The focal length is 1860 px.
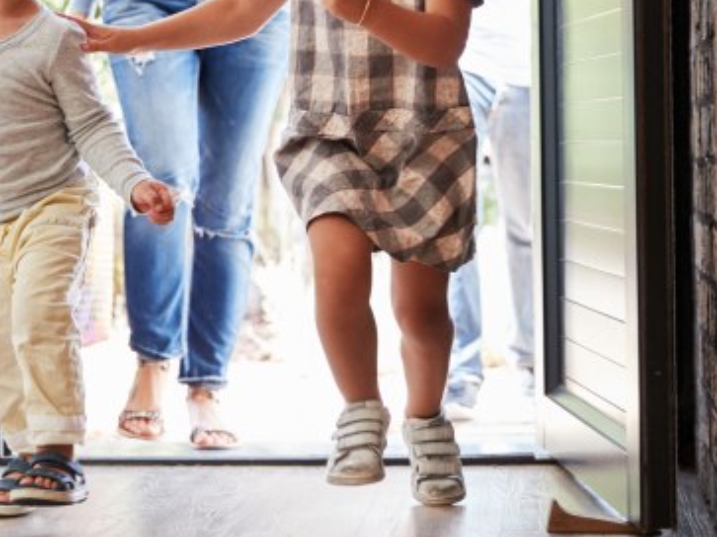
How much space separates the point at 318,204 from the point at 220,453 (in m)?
0.68

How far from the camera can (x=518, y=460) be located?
3322 mm

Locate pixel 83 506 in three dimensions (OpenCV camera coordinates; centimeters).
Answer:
(-42, 36, 288)

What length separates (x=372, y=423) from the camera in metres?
2.86

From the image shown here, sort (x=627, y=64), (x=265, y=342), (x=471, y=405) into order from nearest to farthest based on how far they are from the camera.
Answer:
(x=627, y=64), (x=471, y=405), (x=265, y=342)

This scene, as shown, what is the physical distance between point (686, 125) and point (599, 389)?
1.73 feet

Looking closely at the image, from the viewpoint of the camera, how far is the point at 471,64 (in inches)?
169

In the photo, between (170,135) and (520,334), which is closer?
(170,135)

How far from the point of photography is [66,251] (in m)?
2.85

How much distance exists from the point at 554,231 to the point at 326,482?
0.68 metres

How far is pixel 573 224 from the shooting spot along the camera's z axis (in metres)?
3.15

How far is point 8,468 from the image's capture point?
9.37 ft

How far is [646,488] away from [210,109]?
146cm

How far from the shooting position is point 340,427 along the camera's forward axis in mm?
2869

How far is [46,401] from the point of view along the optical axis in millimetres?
2839

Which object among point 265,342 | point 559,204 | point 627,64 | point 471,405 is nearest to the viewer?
point 627,64

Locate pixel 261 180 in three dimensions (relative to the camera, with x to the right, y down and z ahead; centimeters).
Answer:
(-33, -30, 641)

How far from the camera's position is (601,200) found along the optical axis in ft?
9.21

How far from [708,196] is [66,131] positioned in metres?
1.03

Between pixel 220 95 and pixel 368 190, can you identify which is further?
pixel 220 95

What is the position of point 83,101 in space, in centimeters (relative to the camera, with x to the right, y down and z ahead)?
(-43, -26, 291)

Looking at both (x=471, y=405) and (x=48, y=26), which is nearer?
(x=48, y=26)

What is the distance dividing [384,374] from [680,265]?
2.75 metres
